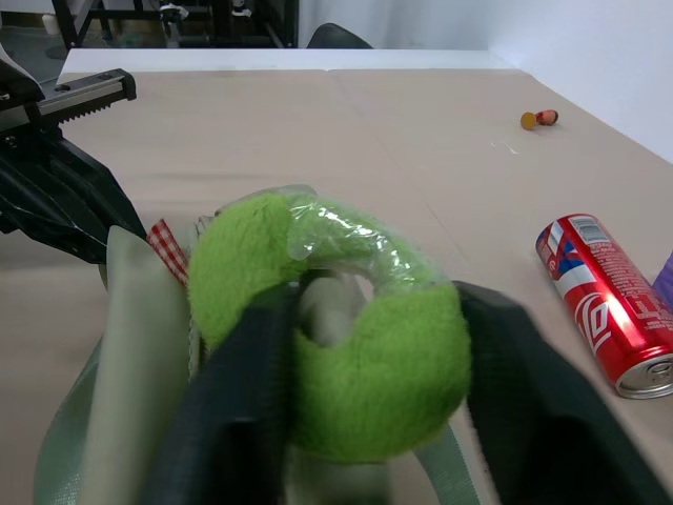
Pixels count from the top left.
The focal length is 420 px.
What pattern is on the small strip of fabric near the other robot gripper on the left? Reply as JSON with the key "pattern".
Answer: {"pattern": "red and white checks"}
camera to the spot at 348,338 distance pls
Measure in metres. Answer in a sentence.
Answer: That's 0.080m.
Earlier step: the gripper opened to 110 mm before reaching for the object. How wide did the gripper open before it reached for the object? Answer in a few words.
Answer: 110 mm
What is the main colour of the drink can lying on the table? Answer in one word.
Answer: Red
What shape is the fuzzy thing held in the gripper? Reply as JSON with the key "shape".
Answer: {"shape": "curved ring"}
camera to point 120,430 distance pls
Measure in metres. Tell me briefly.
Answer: Maybe 0.088m.
